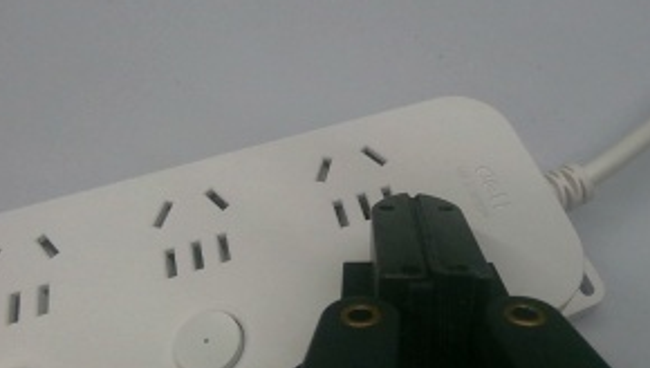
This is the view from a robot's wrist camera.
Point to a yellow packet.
Yellow packet not visible.
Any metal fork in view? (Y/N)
N.
